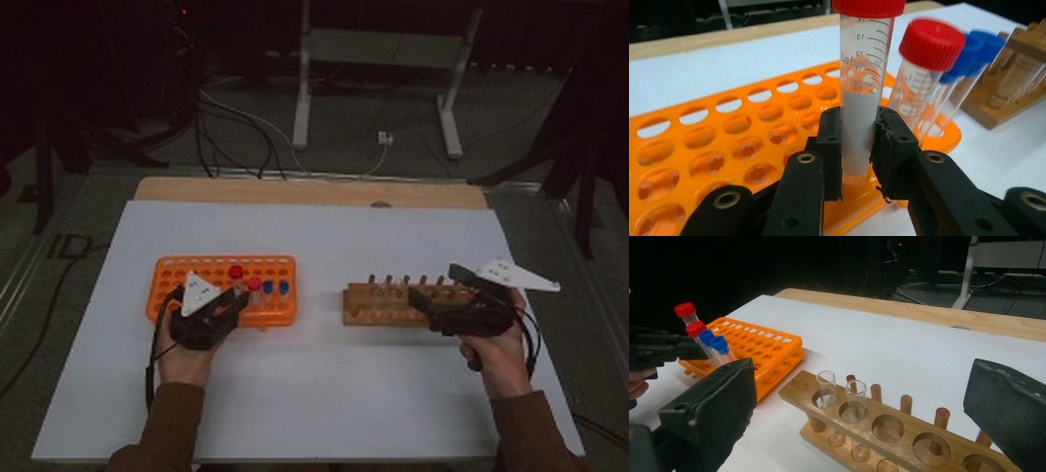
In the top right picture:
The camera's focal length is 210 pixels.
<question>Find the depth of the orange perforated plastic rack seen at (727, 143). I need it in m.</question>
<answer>0.129m.</answer>
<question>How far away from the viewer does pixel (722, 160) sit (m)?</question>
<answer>0.124m.</answer>
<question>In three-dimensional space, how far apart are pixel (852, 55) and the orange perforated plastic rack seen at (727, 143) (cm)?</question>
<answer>10.2cm.</answer>
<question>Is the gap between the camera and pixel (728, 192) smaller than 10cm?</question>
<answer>Yep.</answer>
